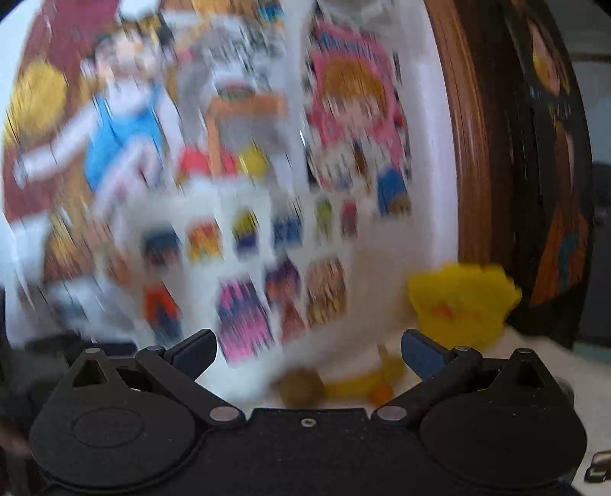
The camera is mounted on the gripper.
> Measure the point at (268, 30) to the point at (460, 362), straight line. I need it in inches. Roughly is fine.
About 18 inches.
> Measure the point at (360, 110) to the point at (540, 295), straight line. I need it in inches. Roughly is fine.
About 32 inches.
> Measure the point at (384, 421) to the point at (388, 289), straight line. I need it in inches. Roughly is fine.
About 20 inches.
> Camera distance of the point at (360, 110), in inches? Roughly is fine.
About 17 inches.
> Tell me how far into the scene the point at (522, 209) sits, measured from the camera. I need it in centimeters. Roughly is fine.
About 60 centimeters.
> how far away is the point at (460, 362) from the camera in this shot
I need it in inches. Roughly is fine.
About 3 inches.
